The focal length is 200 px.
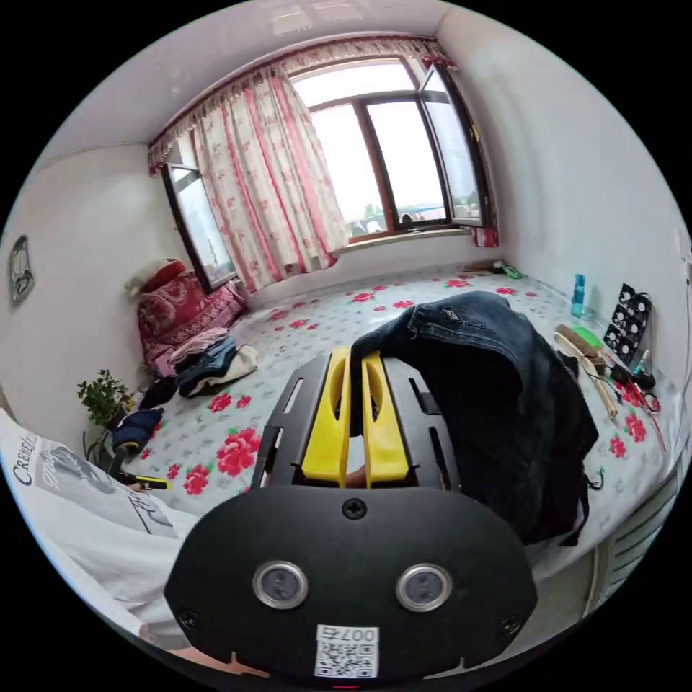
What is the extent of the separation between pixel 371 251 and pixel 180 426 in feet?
6.910

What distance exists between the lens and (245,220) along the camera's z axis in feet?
5.448

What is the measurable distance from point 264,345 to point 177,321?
3.128 ft

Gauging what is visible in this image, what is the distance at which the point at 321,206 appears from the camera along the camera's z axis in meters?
1.600

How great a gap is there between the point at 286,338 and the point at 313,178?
152.5 centimetres

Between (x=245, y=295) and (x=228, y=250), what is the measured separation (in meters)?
0.587

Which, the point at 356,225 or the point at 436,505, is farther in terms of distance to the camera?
the point at 356,225

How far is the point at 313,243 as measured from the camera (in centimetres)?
177.8

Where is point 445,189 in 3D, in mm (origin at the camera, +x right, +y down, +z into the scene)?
(1027, -1702, 1553)

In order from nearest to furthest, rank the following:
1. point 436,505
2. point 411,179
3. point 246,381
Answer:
point 436,505, point 246,381, point 411,179

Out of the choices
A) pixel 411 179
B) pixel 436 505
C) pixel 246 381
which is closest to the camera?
pixel 436 505

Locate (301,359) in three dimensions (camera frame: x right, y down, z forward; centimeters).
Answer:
(-26.3, 3.9, 114.2)

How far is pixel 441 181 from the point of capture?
1.513 meters

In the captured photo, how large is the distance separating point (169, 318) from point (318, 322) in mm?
1377

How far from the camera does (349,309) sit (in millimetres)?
1579

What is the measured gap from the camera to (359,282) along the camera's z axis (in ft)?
6.747

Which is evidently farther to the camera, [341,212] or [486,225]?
[341,212]

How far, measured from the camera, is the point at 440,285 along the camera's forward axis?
160.5 cm

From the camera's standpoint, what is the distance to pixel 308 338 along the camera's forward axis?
1345mm

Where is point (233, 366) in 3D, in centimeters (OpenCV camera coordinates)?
(-71.3, 8.8, 115.4)

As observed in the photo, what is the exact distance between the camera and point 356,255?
1899 mm

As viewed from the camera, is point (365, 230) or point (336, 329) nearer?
point (336, 329)

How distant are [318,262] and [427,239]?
111.1 centimetres
